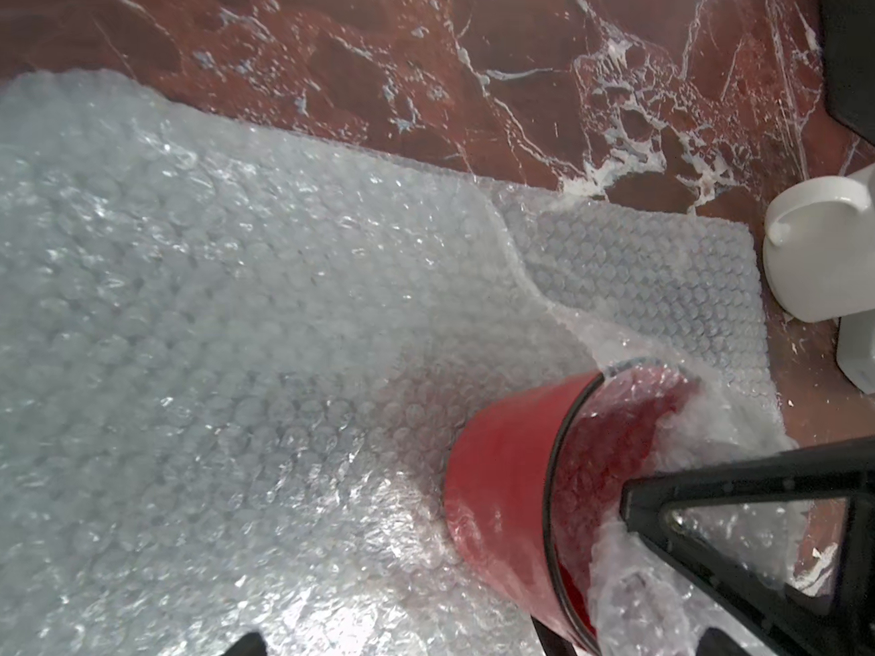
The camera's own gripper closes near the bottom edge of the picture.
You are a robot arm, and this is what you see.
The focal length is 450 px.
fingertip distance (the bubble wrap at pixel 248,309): 0.145 m
